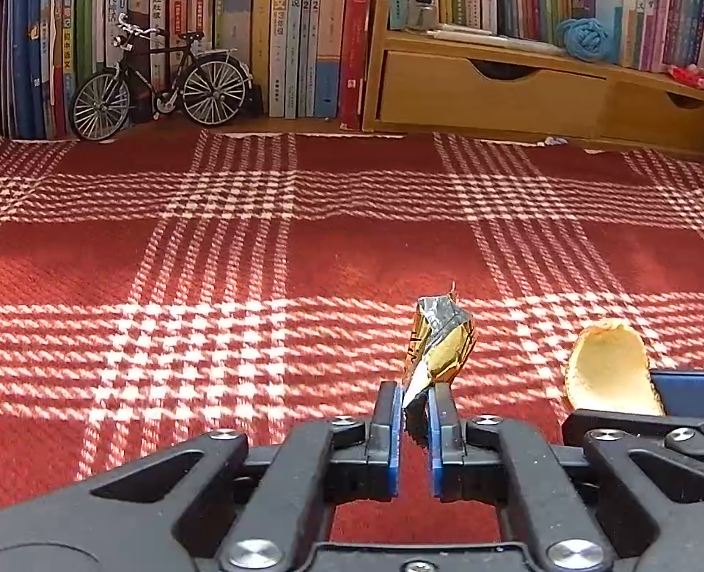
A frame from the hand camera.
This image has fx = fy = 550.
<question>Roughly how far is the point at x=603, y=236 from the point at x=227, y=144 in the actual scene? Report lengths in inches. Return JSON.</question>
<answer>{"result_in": 12.1}</answer>
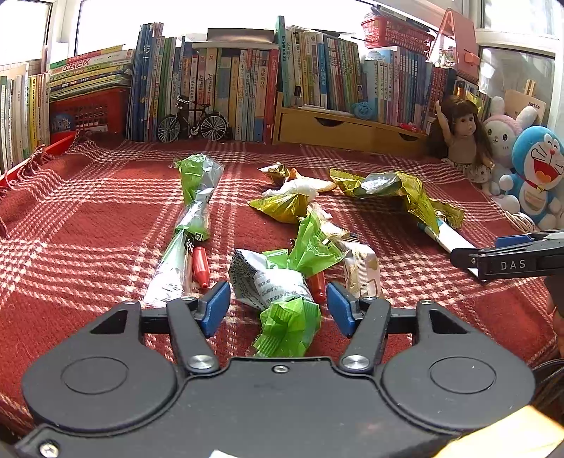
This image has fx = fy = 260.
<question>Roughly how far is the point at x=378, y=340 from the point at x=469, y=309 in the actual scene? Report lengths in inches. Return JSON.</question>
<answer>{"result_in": 7.6}</answer>
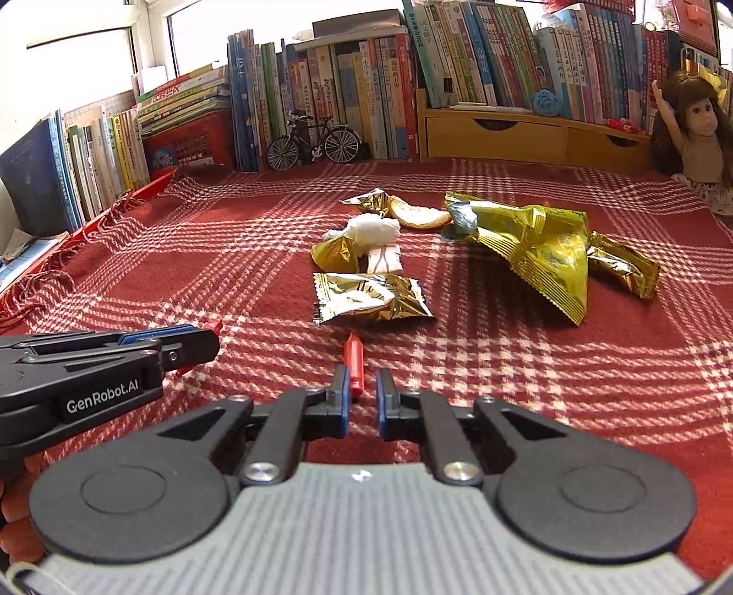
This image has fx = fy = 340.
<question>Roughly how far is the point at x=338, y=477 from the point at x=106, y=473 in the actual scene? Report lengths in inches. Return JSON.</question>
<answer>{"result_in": 1.8}</answer>
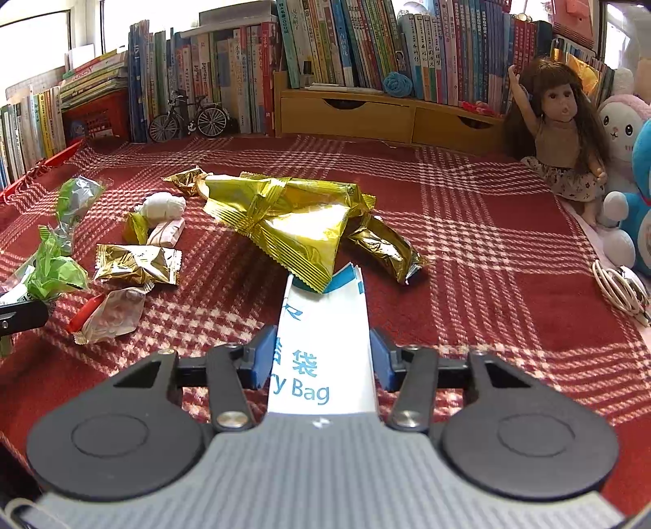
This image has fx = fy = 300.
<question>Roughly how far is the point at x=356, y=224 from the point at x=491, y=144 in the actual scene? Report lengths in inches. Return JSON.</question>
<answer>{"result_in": 15.8}</answer>
